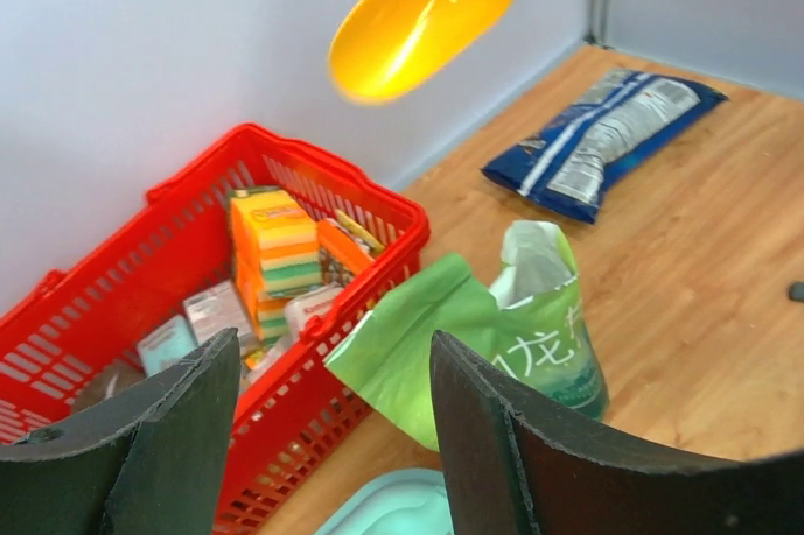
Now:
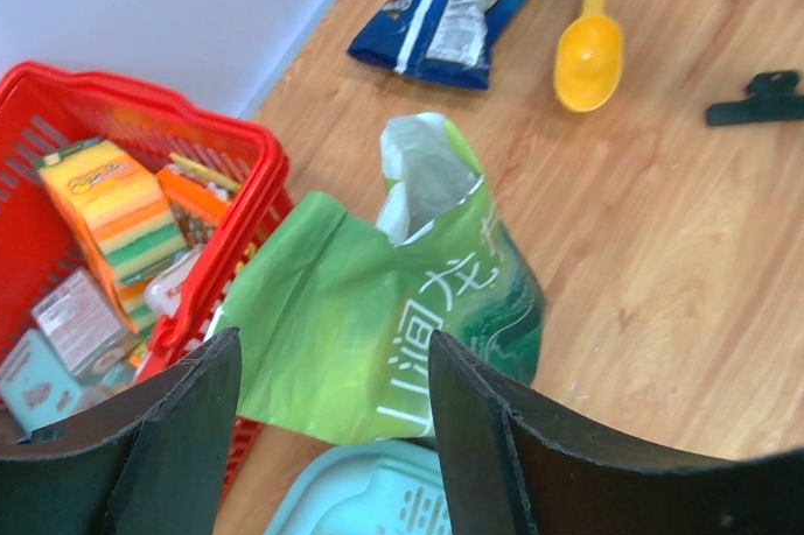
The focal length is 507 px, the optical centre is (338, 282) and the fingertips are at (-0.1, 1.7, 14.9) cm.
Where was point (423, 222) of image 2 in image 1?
[522, 300]
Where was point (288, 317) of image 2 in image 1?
[411, 335]
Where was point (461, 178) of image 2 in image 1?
[559, 276]
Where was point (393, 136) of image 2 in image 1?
[515, 234]
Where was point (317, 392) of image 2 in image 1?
[415, 398]
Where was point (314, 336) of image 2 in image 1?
[423, 356]
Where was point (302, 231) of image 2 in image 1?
[439, 276]
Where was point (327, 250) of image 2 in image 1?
[451, 296]
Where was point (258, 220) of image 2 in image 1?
[395, 271]
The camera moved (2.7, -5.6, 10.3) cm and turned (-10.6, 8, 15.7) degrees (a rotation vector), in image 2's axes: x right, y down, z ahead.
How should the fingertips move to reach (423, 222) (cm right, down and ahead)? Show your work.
In image 1: (522, 300)
Lens distortion: small
With the camera's turn undone = (522, 300) rotated by (10.6, -8, -15.7) degrees = (434, 168)
Parallax in y = 168 - 222 = -54 px
Pixels from centre = 168 - 282 = -114 px
Depth = (focal length * move down - pixels from centre * move ahead) / parallax = (507 * (-5.6) - (-114) * 10.3) / (-54) = (-2839.2 - (-1174.2)) / (-54) = -1665 / (-54) = 30.8 cm
Right of the camera = (x - centre x) * depth / focal length = (423 - 338) * 30.8 / 507 = 5.2 cm
Down from the camera = (y - centre y) * depth / focal length = (222 - 282) * 30.8 / 507 = -3.6 cm
From the fingertips = (right, down, depth) - fingertips = (5.2, -3.6, 30.8) - (-0.1, 1.7, 14.9) = (5.3, -5.3, 15.9) cm
Between the fingers? no
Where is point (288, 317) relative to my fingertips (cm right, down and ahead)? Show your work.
In image 1: (411, 335)
Lens distortion: small
With the camera's turn undone = (411, 335) rotated by (10.6, -8, -15.7) degrees = (339, 230)
Parallax in y = 230 - 317 = -87 px
Pixels from centre = 230 - 282 = -52 px
Depth = (focal length * move down - pixels from centre * move ahead) / parallax = (507 * (-5.6) - (-52) * 10.3) / (-87) = (-2839.2 - (-535.6)) / (-87) = -2303.6 / (-87) = 26.5 cm
Right of the camera = (x - centre x) * depth / focal length = (288 - 338) * 26.5 / 507 = -2.6 cm
Down from the camera = (y - centre y) * depth / focal length = (317 - 282) * 26.5 / 507 = 1.8 cm
From the fingertips = (right, down, depth) - fingertips = (-2.6, 1.8, 26.5) - (-0.1, 1.7, 14.9) = (-2.5, 0.1, 11.6) cm
Between the fingers? no
